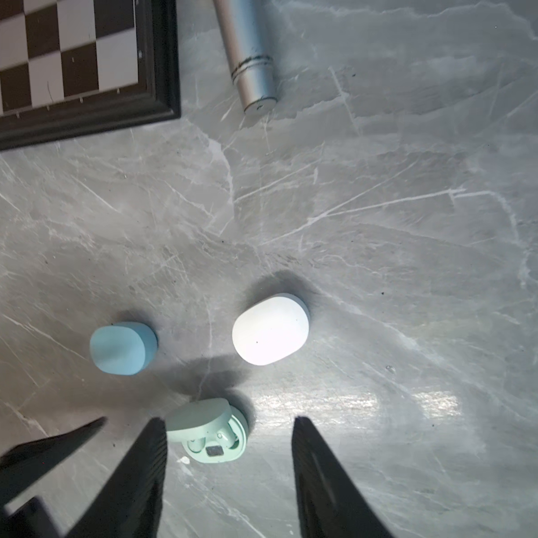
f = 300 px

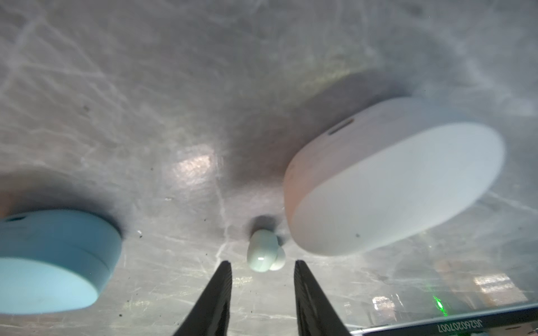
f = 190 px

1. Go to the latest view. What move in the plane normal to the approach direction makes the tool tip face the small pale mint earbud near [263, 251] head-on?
Jog 0.2cm to the right and 1.1cm up.
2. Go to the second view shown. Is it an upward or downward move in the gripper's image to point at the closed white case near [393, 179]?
Move up in the image.
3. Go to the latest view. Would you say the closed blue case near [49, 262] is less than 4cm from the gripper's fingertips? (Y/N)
N.
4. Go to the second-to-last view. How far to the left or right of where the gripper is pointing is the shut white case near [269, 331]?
It's 3.1cm to the right.
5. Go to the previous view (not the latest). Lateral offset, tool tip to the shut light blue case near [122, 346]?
It comes to 8.9cm to the left.
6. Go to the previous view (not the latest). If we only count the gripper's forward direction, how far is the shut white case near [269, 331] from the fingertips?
The shut white case near [269, 331]: 11.0cm.
